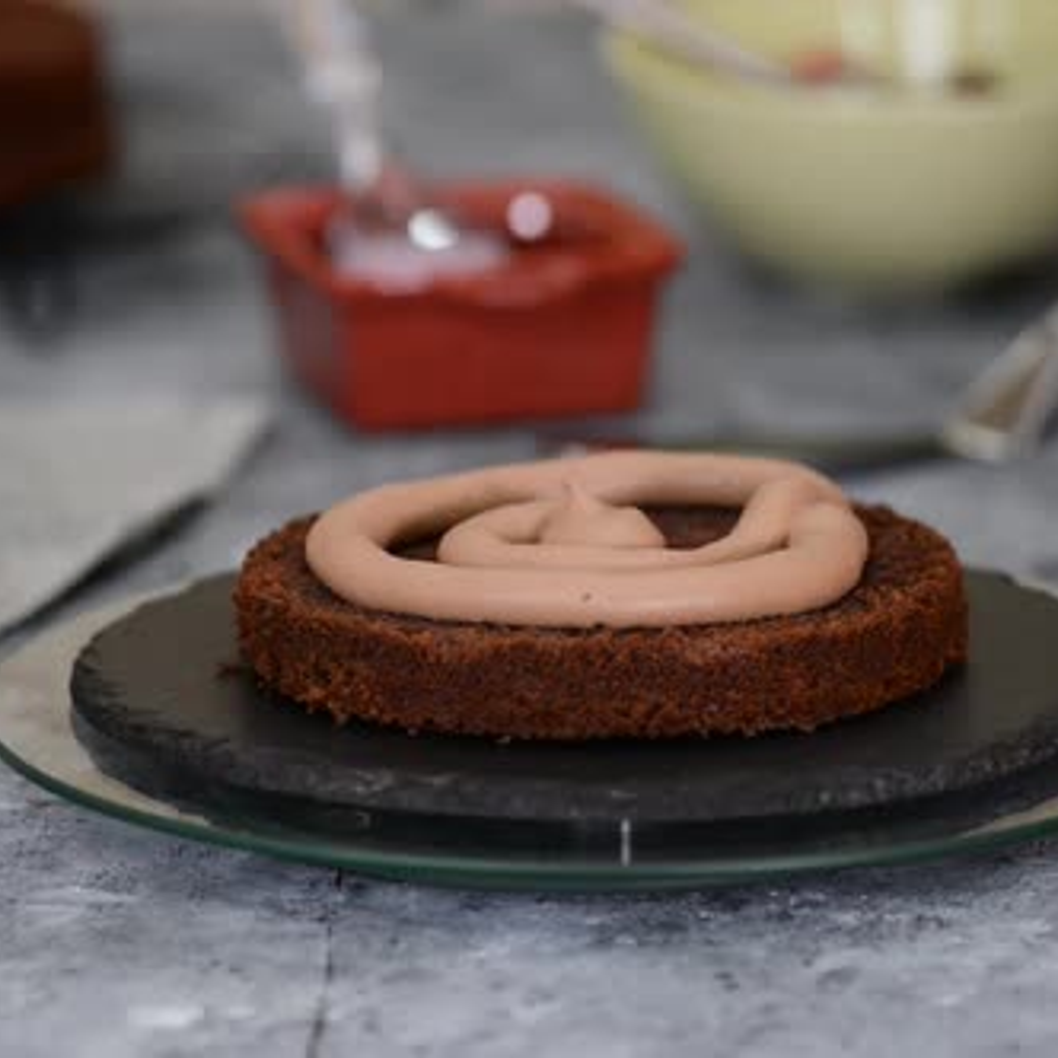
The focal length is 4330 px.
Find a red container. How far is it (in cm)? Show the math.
Pixel: (470, 317)
Edges: (278, 317), (654, 310)
Span in pixels = sqrt((654 - 278)^2 + (317 - 310)^2) = 376 px
Physical span ≈ 14.5 cm
Depth = focal length * physical span / span in pixels = 4330 * 14.5 / 376 = 167.0 cm
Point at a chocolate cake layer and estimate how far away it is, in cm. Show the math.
Pixel: (610, 661)
Edges: (246, 661), (967, 642)
Span in pixels = sqrt((967 - 246)^2 + (661 - 642)^2) = 721 px
Physical span ≈ 18.8 cm
Depth = focal length * physical span / span in pixels = 4330 * 18.8 / 721 = 112.9 cm
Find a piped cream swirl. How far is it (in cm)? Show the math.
Pixel: (594, 543)
Edges: (307, 549), (862, 536)
Span in pixels = sqrt((862 - 307)^2 + (549 - 536)^2) = 555 px
Physical span ≈ 15.0 cm
Depth = focal length * physical span / span in pixels = 4330 * 15.0 / 555 = 117.0 cm
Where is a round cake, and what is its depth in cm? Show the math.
Pixel: (603, 600)
Edges: (240, 607), (960, 600)
Span in pixels = sqrt((960 - 240)^2 + (607 - 600)^2) = 720 px
Physical span ≈ 19.1 cm
Depth = focal length * physical span / span in pixels = 4330 * 19.1 / 720 = 114.9 cm
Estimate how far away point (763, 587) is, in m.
1.141
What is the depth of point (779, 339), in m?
1.828
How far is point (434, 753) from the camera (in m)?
1.120
